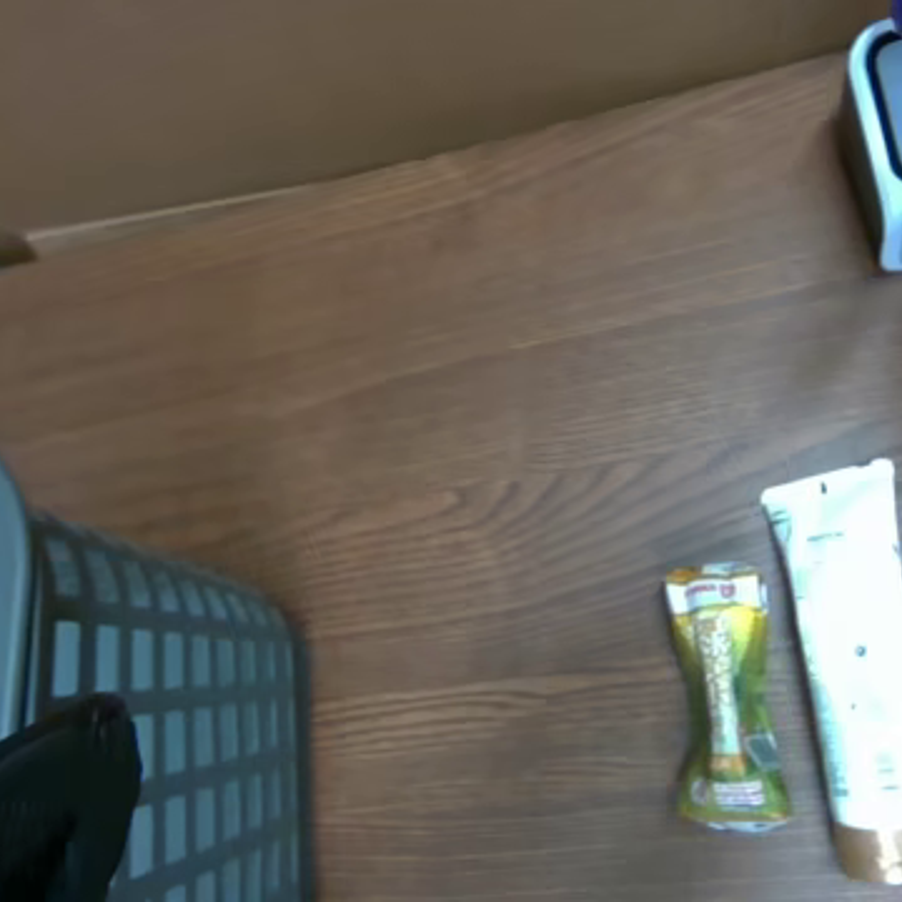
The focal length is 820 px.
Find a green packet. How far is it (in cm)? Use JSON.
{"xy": [732, 785], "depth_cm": 39.8}
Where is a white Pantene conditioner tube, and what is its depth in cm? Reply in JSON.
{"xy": [833, 512], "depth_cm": 45.0}
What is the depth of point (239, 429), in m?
0.586
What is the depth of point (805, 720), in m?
0.457
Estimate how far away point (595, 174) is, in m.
0.570
